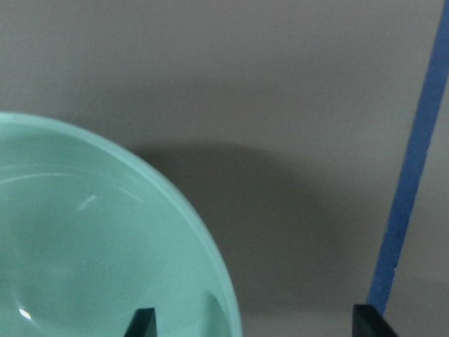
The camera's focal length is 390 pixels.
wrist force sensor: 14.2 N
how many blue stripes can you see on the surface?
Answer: Just one.
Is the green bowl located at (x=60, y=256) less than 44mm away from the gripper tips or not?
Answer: no
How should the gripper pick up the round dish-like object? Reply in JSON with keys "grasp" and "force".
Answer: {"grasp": "pinch the rim with one finger inside and one outside", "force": "gentle"}
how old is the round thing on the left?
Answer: I can't tell its age from a photo.
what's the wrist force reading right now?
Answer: 14.2 N
